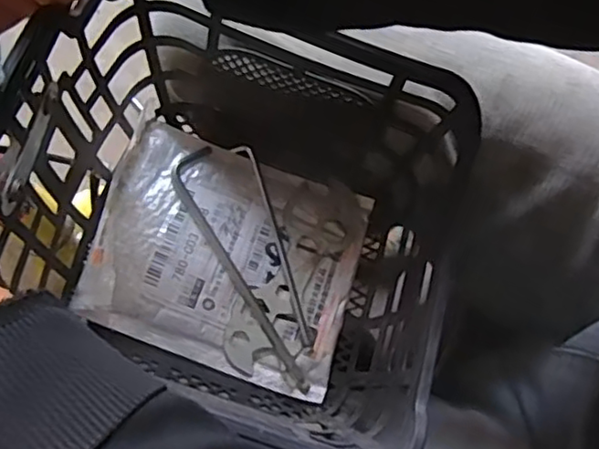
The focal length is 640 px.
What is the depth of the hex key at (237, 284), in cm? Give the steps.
Edge pixels: (173, 167), (309, 389)
Real size across the line of sight ≈ 15.4 cm
Size in the image = sqrt((309 - 173)^2 + (389 - 167)^2) = 260 px
Depth = focal length * real size / size in the image = 640 * 15.4 / 260 = 37.9 cm
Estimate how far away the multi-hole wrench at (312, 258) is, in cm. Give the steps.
Edge pixels: (304, 180), (251, 378)
Real size across the line of sight ≈ 12.2 cm
Size in the image = sqrt((304 - 251)^2 + (378 - 180)^2) = 205 px
Depth = focal length * real size / size in the image = 640 * 12.2 / 205 = 38.1 cm
